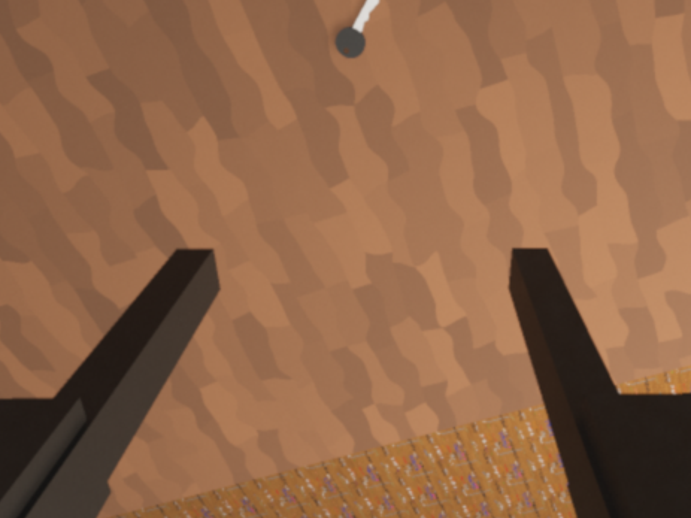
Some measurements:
(1) what depth is the key at
(in m) Roughly is fine.
Solution: 0.36m
(2) How far ahead, along the approach direction, is point (20,160) from the gripper fingers? (in m) Roughly is fine.
Solution: 0.28m
(3) Which way is the key from the fingertips, left or right, and how far? (in m) Roughly is fine.
Solution: 0.03m left
(4) Would the hand remain short of point (541,81) following a 0.2m forward move along its axis?
Solution: Yes
(5) Give the horizontal offset in the image from the fingertips to point (541,81). (in m) Roughly is fine.
Solution: 0.10m right
